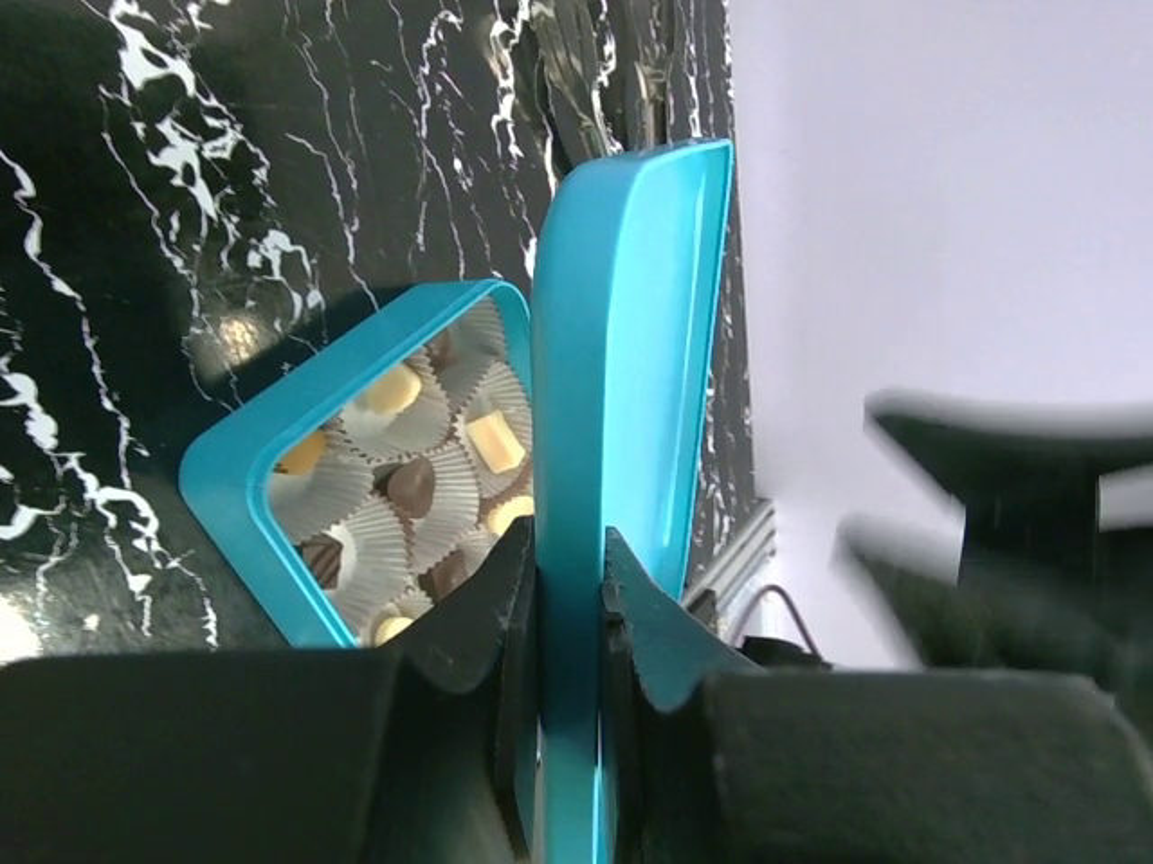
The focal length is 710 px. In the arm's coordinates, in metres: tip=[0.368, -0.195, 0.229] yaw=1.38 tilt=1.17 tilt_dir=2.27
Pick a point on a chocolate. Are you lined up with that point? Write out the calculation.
Chocolate: pixel (321, 549)
Where the gripper would land if it went straight down: (103, 461)
Offset right in the image ≈ 0.086 m
Offset up in the image ≈ -0.048 m
Image right, in the arm's axes = (cos(yaw), sin(yaw)) = (cos(1.38), sin(1.38)) = (0.190, 0.982)
Image up, in the arm's axes = (-sin(yaw), cos(yaw)) = (-0.982, 0.190)
Move = offset right × image right + offset up × image up = 0.086 × (0.190, 0.982) + (-0.048) × (-0.982, 0.190) = (0.063, 0.075) m
Goal = tip + move = (0.368, -0.195) + (0.063, 0.075) = (0.431, -0.120) m
Distance to move = √(0.063² + 0.075²) = 0.098 m
Lined up (within 0.02 m)? 0.098 ≥ 0.02, so no
